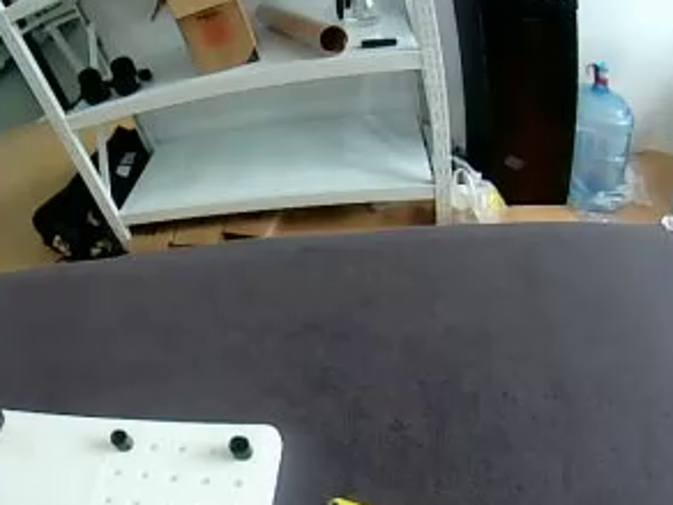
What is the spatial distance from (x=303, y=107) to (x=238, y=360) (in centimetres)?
165.2

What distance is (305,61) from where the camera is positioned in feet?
4.06

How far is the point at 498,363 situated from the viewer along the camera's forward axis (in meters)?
0.30

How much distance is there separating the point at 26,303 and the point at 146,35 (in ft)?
4.89

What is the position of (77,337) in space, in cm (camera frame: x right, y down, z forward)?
(-21.3, 6.9, 35.9)

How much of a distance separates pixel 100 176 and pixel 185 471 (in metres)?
1.55

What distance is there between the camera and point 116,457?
0.27m

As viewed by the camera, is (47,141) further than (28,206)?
Yes

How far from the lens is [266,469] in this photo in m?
0.26

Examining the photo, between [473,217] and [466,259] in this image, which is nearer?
[466,259]

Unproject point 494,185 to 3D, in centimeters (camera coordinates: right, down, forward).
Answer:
(55.9, -24.1, 162.7)

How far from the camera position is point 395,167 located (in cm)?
158.7

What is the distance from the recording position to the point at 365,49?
1.26 m

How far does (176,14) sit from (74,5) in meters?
0.72

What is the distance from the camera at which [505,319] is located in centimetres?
32.9

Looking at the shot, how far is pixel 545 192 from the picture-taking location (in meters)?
1.60

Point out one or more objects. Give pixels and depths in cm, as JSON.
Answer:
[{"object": "board", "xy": [146, 494], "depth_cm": 24.5}]

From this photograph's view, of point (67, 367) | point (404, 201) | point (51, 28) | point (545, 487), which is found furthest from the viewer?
point (51, 28)
